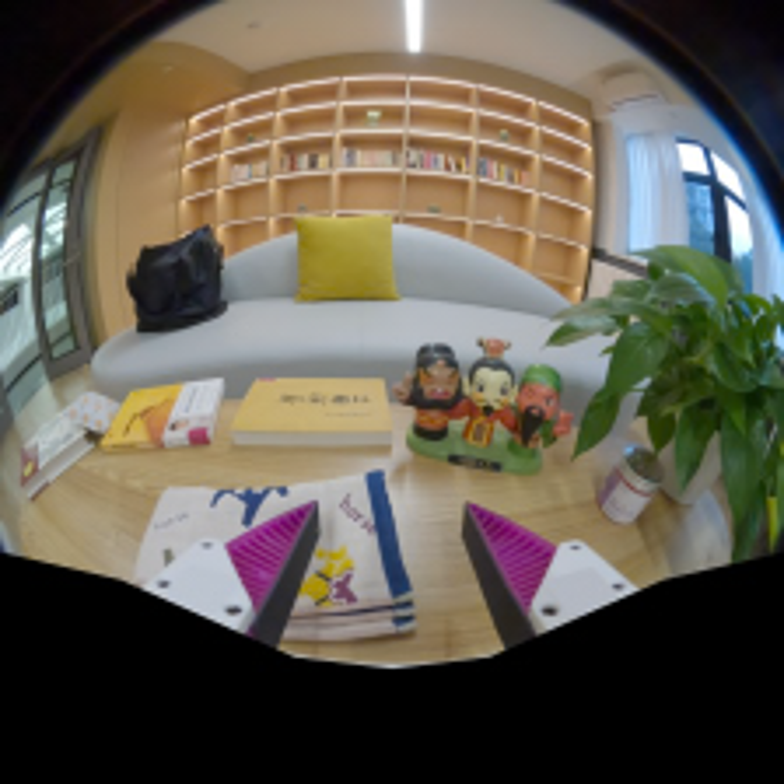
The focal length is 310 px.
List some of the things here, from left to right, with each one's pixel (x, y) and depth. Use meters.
- yellow book: [173, 414], 0.359 m
- black leather bag: [176, 285], 0.769 m
- yellow book: [274, 411], 0.379 m
- yellow pillow: [337, 257], 1.094 m
- white printed cloth: [355, 582], 0.204 m
- colorful figurine: [432, 390], 0.333 m
- light gray sofa: [456, 292], 1.249 m
- colorful figurine: [488, 390], 0.320 m
- colorful figurine: [540, 418], 0.311 m
- white tin can: [635, 481], 0.239 m

